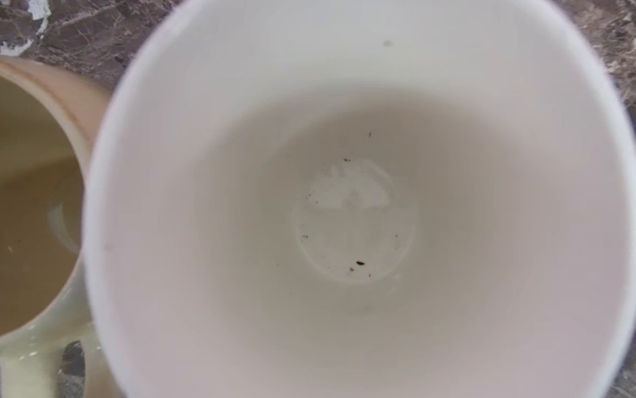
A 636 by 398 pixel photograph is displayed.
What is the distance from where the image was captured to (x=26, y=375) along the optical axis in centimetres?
12.5

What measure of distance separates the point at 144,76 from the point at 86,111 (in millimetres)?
87

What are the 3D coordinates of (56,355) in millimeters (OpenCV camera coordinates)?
(-91, 52, 131)

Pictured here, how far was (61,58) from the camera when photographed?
8.63 inches

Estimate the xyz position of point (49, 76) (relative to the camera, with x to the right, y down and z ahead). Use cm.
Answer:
(-8.6, -3.6, 12.8)

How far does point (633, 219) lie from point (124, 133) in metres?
0.074

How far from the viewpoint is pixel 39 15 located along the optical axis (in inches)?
8.70

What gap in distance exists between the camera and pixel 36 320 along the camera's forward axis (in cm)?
11.5

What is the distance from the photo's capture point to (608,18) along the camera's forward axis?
0.211 metres

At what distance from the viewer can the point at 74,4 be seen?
8.69 inches

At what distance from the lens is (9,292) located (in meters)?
0.153

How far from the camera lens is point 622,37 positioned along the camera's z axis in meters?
0.210

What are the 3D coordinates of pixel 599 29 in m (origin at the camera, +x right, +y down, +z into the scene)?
(0.172, -0.096, 0.211)

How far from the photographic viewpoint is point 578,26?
0.211 m
